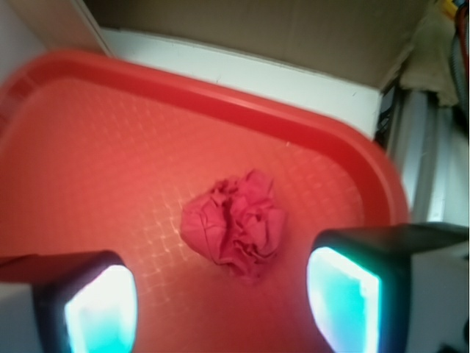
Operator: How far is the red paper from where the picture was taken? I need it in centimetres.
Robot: 10.6
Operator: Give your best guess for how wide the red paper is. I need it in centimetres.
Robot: 4.2
